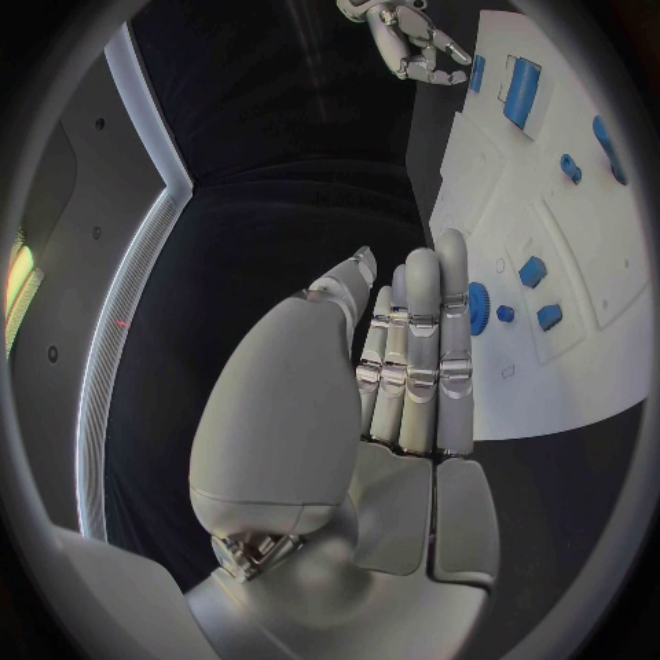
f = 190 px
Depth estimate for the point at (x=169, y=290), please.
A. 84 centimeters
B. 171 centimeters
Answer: A.
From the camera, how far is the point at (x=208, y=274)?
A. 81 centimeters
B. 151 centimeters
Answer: A.
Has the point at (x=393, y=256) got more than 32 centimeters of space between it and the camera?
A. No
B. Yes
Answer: B.
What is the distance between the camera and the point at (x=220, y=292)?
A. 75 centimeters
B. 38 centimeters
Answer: A.
